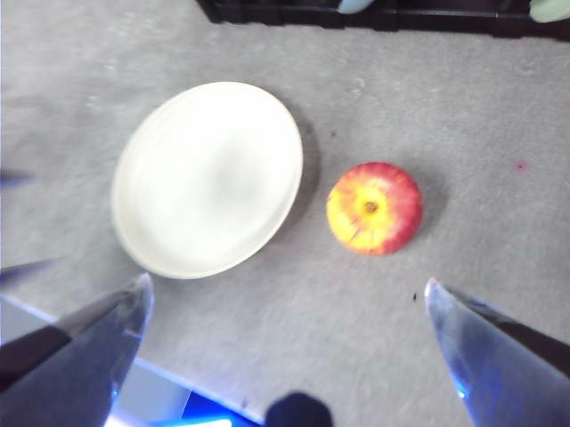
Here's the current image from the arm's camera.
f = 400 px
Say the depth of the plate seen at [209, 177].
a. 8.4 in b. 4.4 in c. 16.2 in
c.
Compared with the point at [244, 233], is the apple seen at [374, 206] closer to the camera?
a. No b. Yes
b.
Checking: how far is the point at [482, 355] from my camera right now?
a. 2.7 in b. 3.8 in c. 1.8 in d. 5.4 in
b.
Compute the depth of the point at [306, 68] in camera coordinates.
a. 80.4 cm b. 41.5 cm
b.
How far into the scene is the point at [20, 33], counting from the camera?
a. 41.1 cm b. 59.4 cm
b.
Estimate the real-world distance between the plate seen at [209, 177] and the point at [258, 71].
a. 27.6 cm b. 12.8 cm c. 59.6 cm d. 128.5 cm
b.
